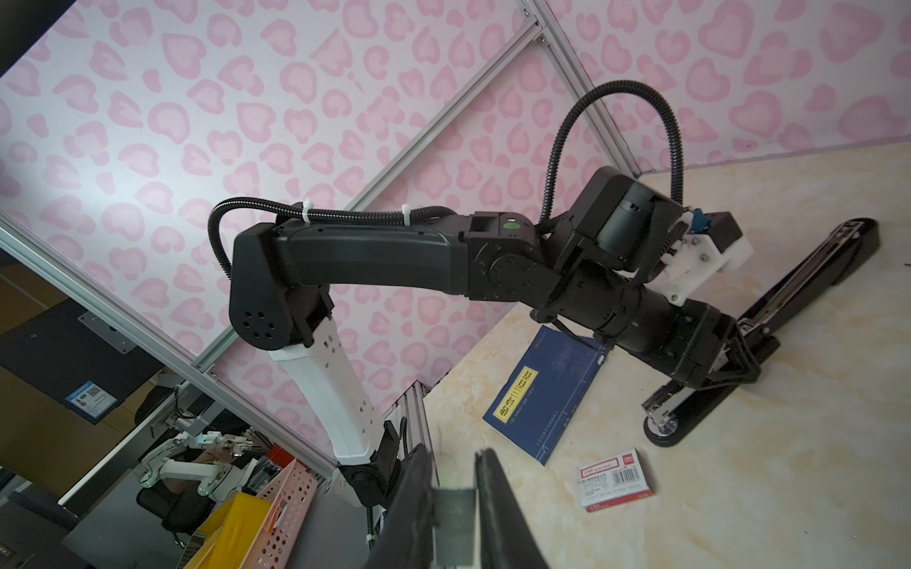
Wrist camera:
(1) Looking at the blue booklet, how wide is it?
Solution: 17.1 cm.
(2) How long would the white-and-red barcoded box be if I held it up to a ruler?
Solution: 6.7 cm.
